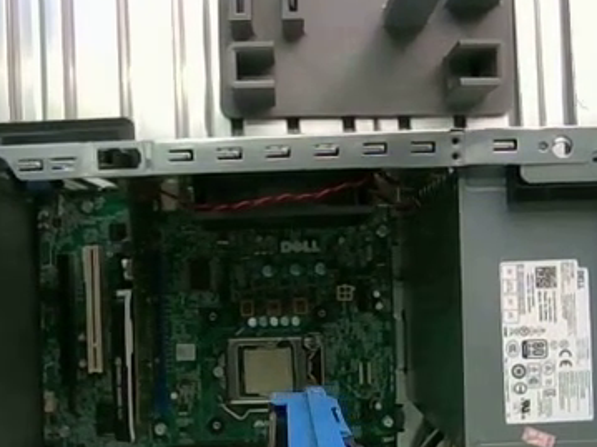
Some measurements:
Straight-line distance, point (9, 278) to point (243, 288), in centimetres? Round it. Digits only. 15
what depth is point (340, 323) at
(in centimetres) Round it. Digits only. 45
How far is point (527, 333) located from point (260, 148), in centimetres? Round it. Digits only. 15
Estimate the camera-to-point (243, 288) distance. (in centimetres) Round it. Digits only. 45
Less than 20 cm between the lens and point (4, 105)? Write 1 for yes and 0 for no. 0
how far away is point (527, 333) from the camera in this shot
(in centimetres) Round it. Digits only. 31
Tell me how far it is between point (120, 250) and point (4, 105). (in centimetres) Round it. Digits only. 14
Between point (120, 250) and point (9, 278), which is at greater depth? point (120, 250)
